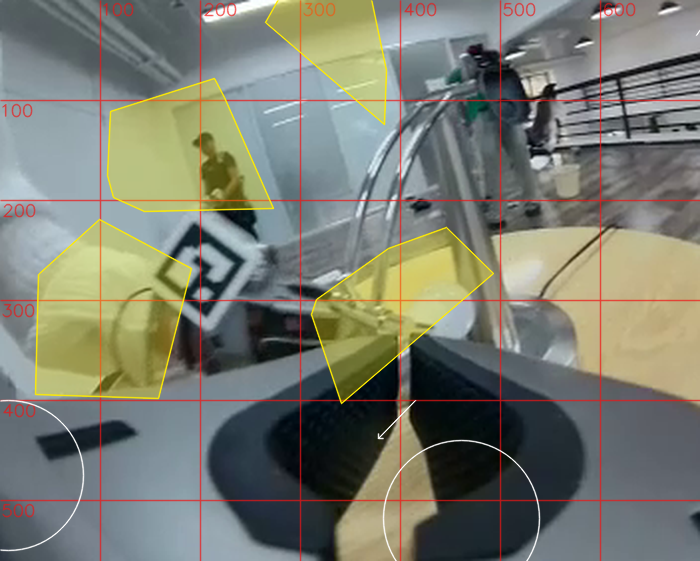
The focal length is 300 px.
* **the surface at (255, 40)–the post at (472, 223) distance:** 4.8 m
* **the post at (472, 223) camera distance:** 0.2 m
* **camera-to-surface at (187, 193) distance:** 4.0 m
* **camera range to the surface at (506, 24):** 3.3 m
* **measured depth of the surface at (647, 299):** 0.2 m
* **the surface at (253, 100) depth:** 3.7 m
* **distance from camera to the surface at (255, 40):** 3.4 m
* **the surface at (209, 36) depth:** 3.2 m
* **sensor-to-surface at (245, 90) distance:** 3.6 m
